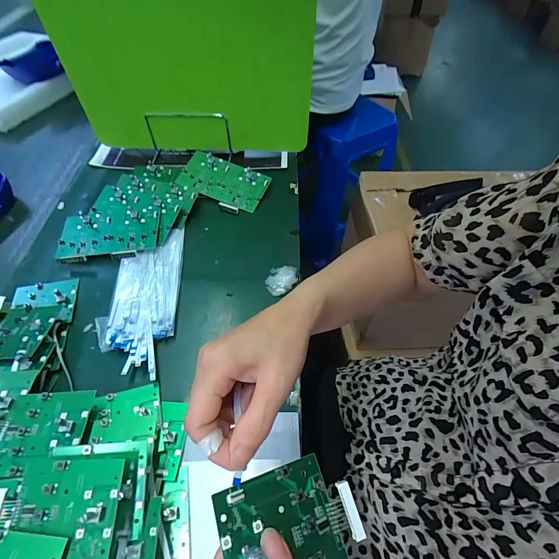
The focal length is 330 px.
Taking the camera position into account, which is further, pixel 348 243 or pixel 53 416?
pixel 348 243

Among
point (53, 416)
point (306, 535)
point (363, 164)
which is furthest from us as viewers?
point (363, 164)

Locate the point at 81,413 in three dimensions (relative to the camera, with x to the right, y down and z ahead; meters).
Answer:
(-0.197, 0.134, 0.327)

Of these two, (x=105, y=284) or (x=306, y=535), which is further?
(x=105, y=284)

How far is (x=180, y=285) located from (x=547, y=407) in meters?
0.406

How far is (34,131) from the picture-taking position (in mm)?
772

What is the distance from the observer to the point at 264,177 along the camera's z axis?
0.591m

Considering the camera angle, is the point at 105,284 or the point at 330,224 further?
the point at 330,224

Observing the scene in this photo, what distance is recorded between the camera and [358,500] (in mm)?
364

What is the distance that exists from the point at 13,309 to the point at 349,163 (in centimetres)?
103.4

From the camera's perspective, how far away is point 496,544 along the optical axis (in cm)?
22.9

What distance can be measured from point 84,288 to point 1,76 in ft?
2.723

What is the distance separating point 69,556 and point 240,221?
1.431ft

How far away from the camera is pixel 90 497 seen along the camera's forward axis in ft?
0.867

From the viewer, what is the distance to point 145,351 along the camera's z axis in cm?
39.1

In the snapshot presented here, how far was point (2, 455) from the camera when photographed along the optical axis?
303mm

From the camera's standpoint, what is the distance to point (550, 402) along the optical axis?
20.4 centimetres

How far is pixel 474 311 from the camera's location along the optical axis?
303 mm

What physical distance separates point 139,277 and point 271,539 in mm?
369

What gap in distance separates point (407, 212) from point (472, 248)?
514 mm

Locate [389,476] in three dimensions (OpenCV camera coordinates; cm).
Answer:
(11.2, 20.2, 33.6)

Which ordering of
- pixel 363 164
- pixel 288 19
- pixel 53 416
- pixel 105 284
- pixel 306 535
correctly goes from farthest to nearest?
pixel 363 164 > pixel 105 284 > pixel 53 416 > pixel 288 19 > pixel 306 535

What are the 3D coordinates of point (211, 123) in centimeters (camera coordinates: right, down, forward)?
(-13.2, -30.0, 63.4)
